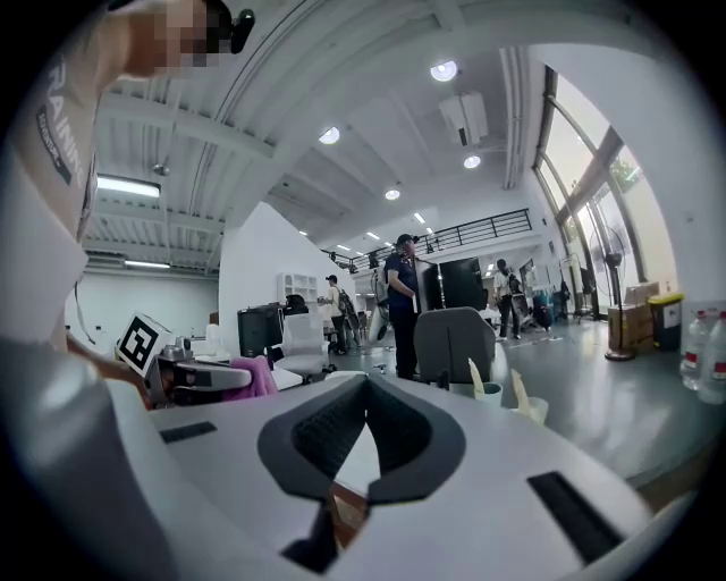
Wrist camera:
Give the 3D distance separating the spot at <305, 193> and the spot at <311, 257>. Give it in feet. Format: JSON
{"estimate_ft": 12.0}
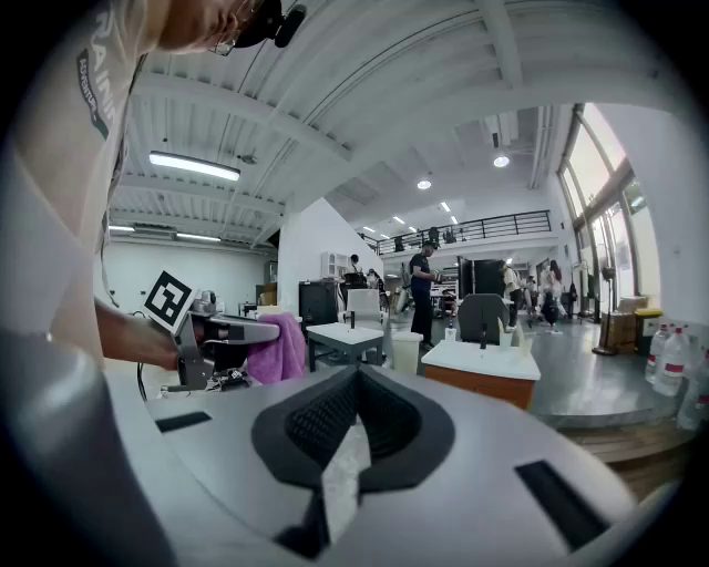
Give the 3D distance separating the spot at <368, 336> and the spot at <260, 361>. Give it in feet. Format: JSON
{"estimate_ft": 4.1}
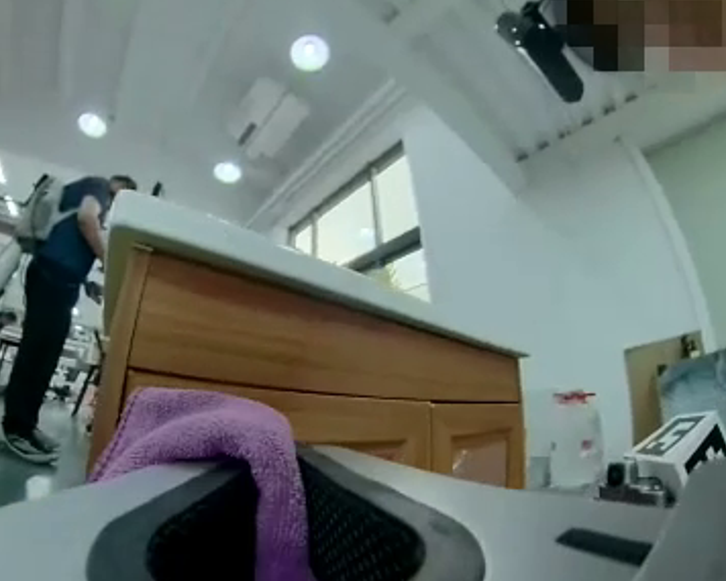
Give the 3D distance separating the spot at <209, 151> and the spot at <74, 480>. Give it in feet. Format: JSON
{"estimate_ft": 22.5}
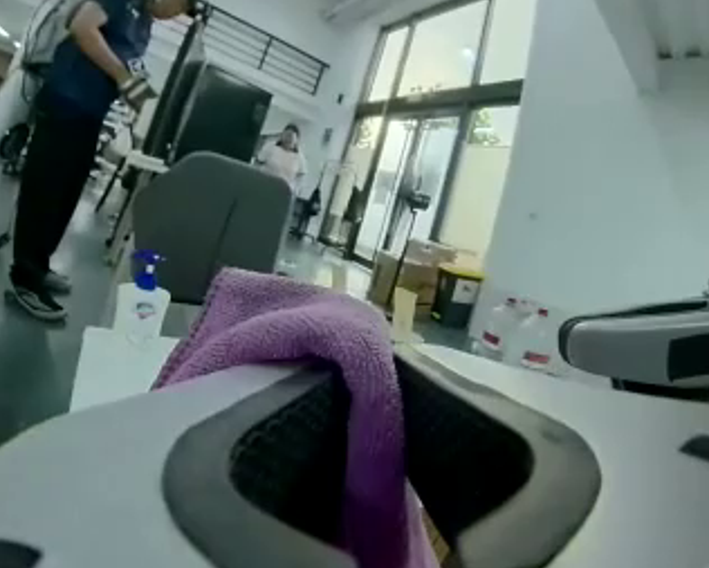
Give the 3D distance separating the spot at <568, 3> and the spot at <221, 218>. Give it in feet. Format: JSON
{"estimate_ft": 12.9}
